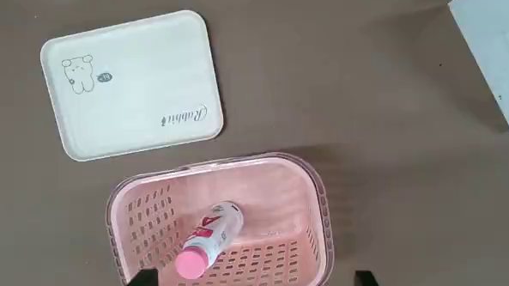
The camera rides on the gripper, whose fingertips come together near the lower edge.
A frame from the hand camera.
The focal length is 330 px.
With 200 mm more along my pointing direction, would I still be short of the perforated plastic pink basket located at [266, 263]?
yes
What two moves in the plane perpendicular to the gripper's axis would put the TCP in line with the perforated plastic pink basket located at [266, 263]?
left by 14 mm / down by 154 mm
